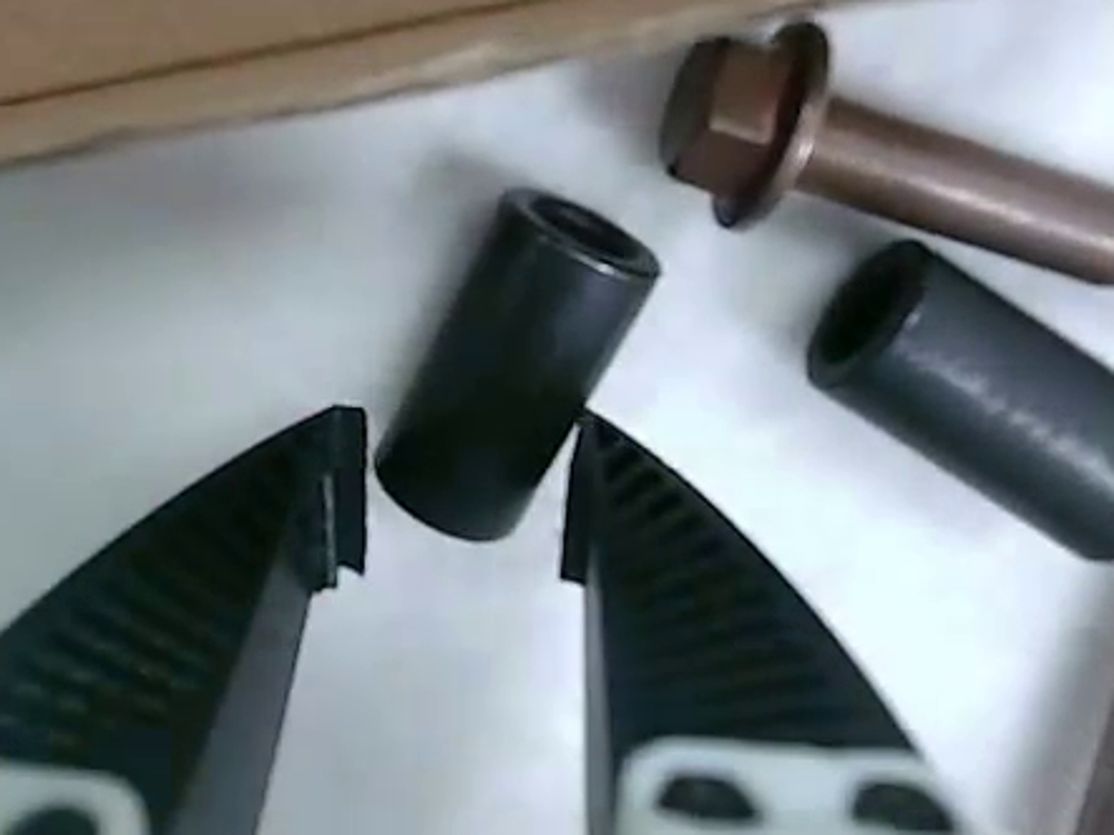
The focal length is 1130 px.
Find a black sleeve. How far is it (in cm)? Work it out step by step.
Pixel: (514, 360)
Edge pixels: (434, 529), (592, 212)
Span in pixels = √((592 - 434)² + (529 - 212)²) = 354 px
True span ≈ 3.9 cm
Distance from the camera = focal length · true span / span in pixels = 1130 · 3.9 / 354 = 12.4 cm
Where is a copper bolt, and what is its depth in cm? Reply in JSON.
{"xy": [919, 177], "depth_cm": 10.8}
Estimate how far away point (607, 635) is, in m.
0.096
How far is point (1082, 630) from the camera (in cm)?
13.3
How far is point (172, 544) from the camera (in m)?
0.108
